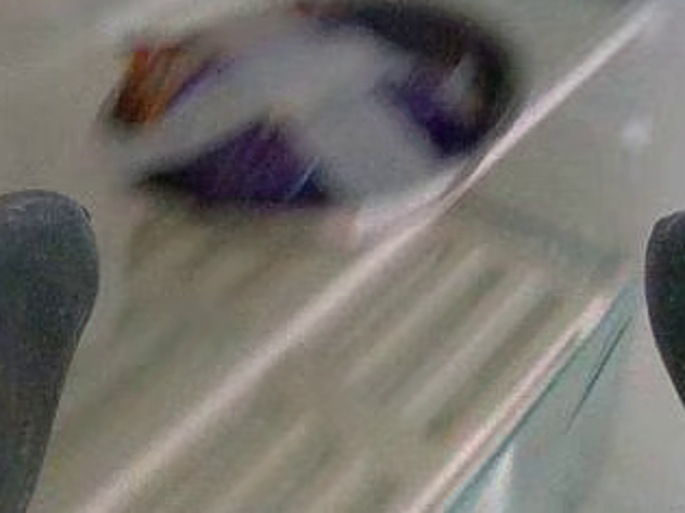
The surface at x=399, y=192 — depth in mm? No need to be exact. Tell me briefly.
About 278 mm.
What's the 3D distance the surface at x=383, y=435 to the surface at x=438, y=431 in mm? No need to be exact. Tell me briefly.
It comes to 27 mm.
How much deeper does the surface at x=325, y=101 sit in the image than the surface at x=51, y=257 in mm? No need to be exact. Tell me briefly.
224 mm farther.
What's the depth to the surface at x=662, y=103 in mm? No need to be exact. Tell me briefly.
Depth: 439 mm.
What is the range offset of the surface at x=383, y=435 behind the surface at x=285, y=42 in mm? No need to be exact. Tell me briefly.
The surface at x=383, y=435 is 94 mm farther back.
